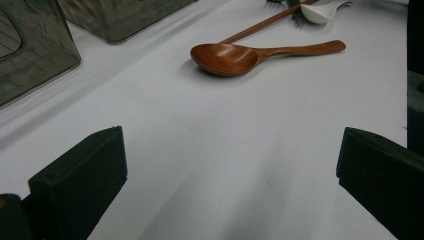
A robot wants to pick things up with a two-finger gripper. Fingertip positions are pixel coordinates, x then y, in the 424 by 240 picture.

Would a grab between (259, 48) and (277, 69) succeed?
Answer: Yes

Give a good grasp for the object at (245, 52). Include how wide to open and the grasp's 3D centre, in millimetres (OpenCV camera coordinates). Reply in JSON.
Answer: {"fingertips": [[258, 43], [278, 78]], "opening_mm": 56, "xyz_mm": [56, -61, 218]}

